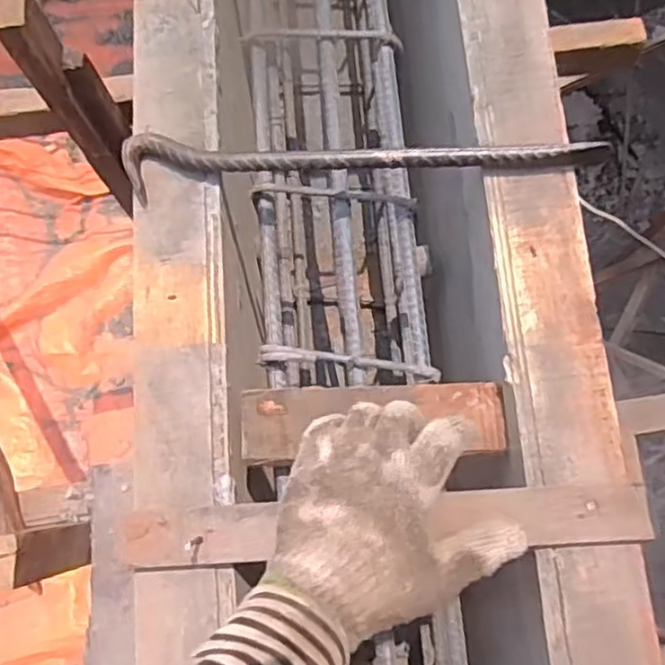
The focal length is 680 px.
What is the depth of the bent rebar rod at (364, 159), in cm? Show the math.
Opposite edges: (121, 156), (605, 156)
Actual span ~ 38.2 cm
Span in the image = 605 - 121 = 484 px
Distance = focal length * actual span / span in the image = 680 * 38.2 / 484 = 53.7 cm
